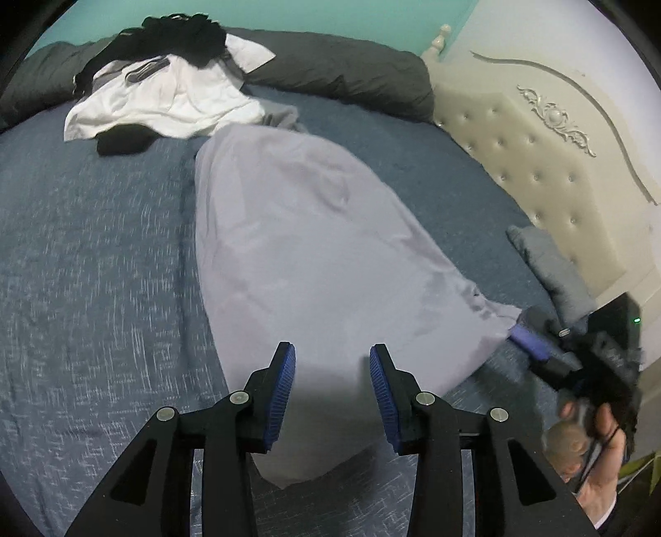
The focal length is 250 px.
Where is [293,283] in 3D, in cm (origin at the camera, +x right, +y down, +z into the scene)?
(-2.3, 0.4, 15.8)

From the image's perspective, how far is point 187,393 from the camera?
0.505 ft

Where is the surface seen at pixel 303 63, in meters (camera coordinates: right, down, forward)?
(-0.080, -0.641, 0.562)

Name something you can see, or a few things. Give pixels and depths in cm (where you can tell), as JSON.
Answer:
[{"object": "cream tufted headboard", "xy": [536, 157]}, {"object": "long dark grey pillow", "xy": [338, 70], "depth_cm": 60.7}, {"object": "light grey garment", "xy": [298, 247], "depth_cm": 17.4}, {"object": "small folded grey cloth", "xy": [550, 264]}, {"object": "blue bed cover", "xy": [82, 256]}]

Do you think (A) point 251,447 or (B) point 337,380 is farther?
(B) point 337,380

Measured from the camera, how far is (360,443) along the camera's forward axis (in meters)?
0.126

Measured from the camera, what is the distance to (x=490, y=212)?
581mm

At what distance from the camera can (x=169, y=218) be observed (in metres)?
0.228

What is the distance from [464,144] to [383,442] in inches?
41.49

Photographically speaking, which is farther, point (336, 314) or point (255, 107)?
point (255, 107)

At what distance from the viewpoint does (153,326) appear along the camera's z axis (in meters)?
0.168

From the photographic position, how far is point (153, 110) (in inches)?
11.48

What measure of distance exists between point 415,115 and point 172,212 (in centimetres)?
93.0

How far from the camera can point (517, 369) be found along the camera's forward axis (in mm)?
281

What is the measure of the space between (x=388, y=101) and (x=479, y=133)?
38.1cm

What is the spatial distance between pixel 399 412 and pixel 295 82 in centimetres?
82.3

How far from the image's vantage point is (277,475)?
0.113 metres

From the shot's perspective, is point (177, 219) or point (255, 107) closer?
point (177, 219)
